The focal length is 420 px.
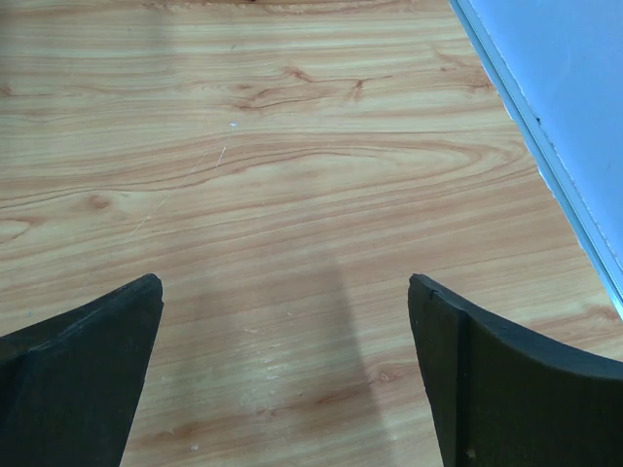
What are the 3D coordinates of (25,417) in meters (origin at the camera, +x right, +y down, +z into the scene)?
(-0.052, 0.034, 0.075)

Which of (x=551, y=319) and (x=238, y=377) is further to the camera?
(x=551, y=319)

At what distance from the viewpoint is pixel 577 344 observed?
225mm

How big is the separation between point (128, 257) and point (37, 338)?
110 mm

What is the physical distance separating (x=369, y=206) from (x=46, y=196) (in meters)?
0.163

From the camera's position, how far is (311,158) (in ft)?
0.778

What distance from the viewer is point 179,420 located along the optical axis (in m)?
0.170

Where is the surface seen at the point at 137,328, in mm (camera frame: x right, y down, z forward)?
(-53, 29, 127)

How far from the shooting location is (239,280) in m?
0.199

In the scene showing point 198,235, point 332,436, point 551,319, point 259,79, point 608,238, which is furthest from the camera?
point 608,238

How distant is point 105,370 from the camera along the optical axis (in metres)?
0.105

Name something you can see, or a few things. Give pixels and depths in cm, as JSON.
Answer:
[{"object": "wall", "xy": [622, 126], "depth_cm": 29.6}]

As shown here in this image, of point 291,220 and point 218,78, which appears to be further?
point 218,78

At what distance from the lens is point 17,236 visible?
0.608 ft

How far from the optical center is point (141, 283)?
13.1 centimetres

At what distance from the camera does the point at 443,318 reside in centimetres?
11.4

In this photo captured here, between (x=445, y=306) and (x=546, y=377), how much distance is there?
0.046 metres

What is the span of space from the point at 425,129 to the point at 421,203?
5.4 cm
